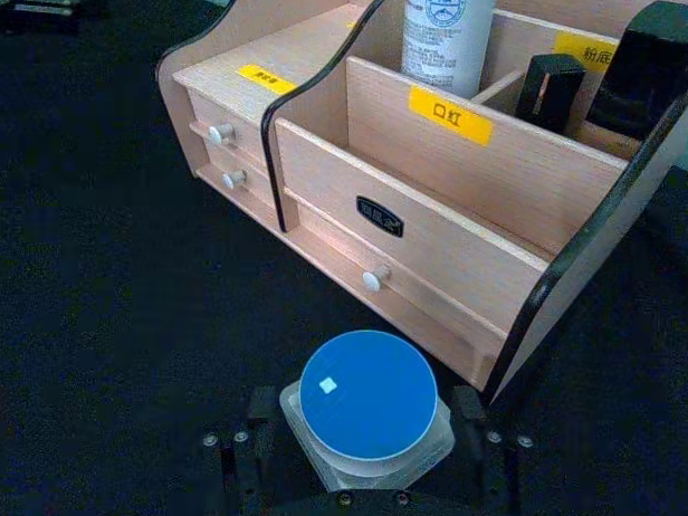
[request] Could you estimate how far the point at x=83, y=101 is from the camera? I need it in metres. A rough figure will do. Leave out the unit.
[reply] 0.45
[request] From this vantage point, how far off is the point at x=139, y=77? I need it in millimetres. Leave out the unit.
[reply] 481
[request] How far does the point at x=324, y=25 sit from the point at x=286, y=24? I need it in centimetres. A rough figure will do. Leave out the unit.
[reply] 3
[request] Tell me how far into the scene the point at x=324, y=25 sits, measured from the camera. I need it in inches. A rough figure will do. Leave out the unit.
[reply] 14
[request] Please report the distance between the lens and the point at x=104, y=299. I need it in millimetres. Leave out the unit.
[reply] 277
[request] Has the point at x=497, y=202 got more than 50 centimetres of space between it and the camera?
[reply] nope
